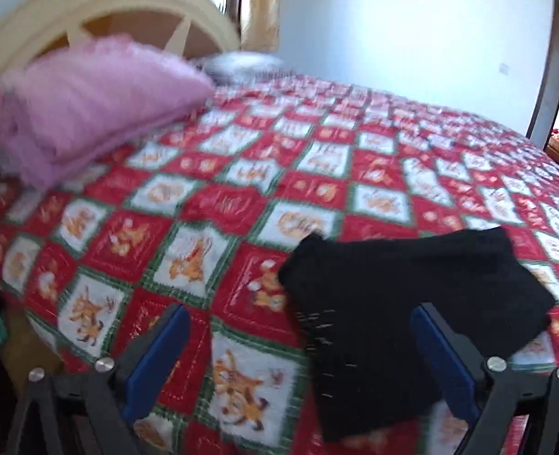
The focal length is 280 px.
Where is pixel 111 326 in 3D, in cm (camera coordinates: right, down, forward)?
(-16.2, 9.4, 22.0)

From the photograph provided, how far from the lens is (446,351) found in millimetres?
75

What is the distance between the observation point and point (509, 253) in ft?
0.81

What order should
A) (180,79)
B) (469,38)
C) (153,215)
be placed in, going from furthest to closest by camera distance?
1. (469,38)
2. (180,79)
3. (153,215)

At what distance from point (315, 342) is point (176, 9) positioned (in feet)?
4.34

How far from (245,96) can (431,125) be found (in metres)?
0.64

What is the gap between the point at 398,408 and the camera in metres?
0.16

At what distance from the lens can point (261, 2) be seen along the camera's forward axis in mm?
1366

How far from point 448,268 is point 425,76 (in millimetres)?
2316

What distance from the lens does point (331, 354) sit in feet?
0.58

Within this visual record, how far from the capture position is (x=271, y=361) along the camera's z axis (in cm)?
20.5

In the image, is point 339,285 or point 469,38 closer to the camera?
point 339,285

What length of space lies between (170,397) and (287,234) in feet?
0.67

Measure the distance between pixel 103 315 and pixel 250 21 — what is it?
1.82m

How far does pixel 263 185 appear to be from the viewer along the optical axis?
384mm

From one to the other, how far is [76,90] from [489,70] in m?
2.68

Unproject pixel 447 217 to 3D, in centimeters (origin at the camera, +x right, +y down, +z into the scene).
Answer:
(25.1, -1.6, 36.5)

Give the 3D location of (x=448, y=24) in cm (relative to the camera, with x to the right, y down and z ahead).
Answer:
(133.7, -165.9, 150.0)

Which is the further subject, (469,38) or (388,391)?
(469,38)

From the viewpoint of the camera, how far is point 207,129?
0.57 m

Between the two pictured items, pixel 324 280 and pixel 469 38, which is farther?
pixel 469 38

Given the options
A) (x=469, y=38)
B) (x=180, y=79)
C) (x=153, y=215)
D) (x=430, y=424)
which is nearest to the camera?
(x=430, y=424)

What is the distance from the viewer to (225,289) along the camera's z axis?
0.25 metres
